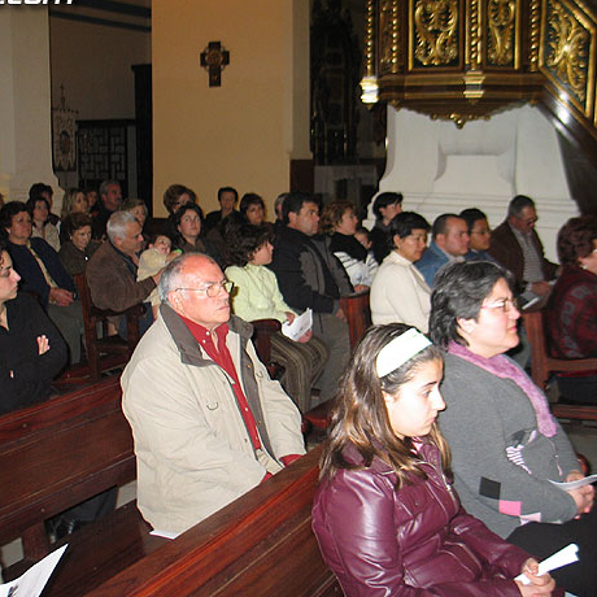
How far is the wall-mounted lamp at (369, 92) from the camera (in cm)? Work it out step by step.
Edge pixels: (368, 75), (370, 106)
Physical size: about 23.9 cm
Size in the image = sqrt((370 - 368)^2 + (106 - 75)^2) = 31 px
Focal length: about 790 px
Depth = focal length * physical size / size in the image = 790 * 23.9 / 31 = 609.1 cm
